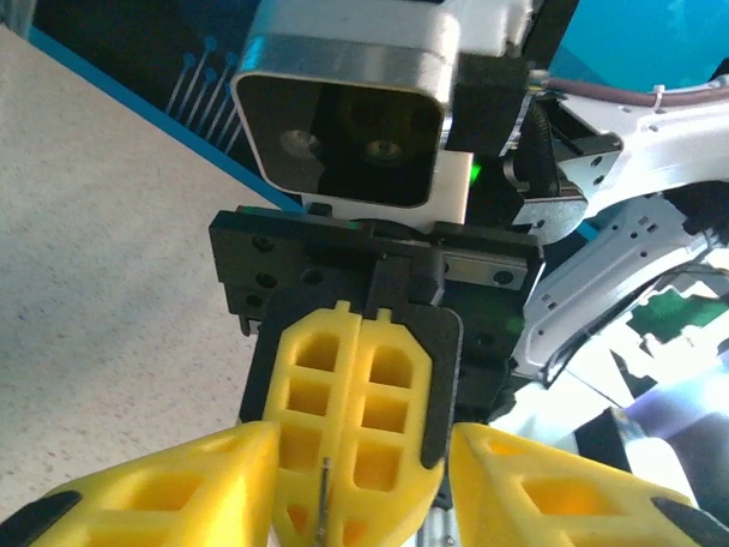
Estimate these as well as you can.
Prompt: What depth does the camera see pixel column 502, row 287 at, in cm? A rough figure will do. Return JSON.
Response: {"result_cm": 15}

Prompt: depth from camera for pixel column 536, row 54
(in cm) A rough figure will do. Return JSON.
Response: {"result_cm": 19}

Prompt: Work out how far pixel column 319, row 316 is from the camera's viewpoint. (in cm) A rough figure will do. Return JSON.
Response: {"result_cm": 12}

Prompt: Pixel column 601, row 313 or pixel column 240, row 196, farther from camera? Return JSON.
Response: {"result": "pixel column 240, row 196"}

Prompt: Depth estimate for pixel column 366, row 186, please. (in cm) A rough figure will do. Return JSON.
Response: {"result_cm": 12}

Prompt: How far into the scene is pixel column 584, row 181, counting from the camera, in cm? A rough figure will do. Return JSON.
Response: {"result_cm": 25}

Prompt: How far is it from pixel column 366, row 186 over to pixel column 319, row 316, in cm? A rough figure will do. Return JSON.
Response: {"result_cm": 4}

